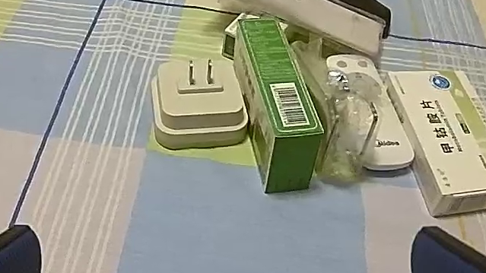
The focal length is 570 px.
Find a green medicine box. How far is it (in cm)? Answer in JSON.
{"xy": [288, 131], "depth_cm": 32.7}
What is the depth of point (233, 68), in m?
0.410
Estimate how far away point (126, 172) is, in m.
0.364
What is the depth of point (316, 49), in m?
0.414
